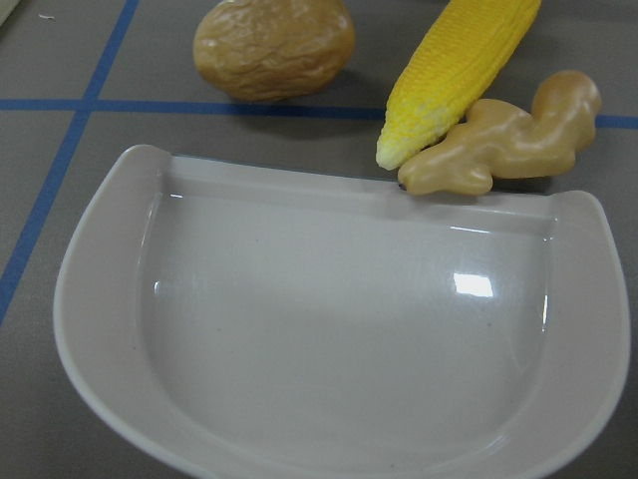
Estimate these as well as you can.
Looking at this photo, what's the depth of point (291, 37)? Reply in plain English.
0.253 m from the camera.
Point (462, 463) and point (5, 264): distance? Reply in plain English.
That's roughly 0.239 m.
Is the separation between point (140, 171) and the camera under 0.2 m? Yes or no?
no
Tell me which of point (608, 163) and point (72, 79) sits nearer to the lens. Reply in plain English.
Point (608, 163) is closer.
